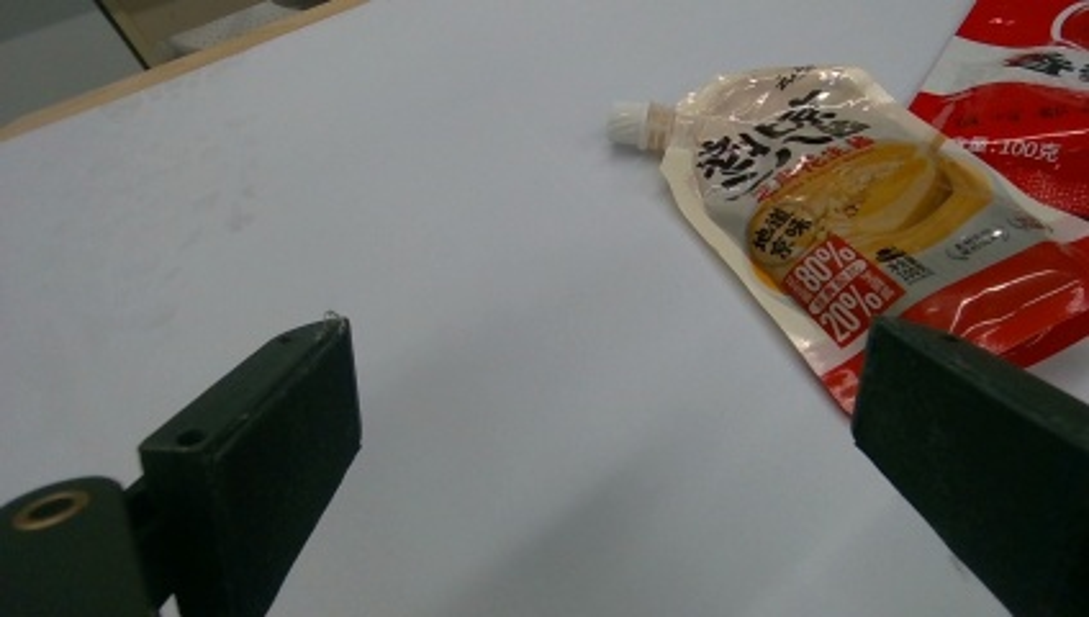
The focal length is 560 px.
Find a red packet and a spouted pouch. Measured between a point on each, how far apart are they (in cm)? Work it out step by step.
Red packet: at (1015, 155), depth ≈ 18.9 cm
Spouted pouch: at (825, 209), depth ≈ 18.2 cm
Difference across the image ≈ 7.2 cm
Depth difference = 18.9 - 18.2 = 0.7 cm
Straight-line distance = √(difference across the image² + depth difference²) = √(7.2² + 0.7²) = 7.2 cm
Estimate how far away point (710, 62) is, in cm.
28.2
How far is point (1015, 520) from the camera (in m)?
0.065
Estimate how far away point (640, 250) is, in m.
0.208
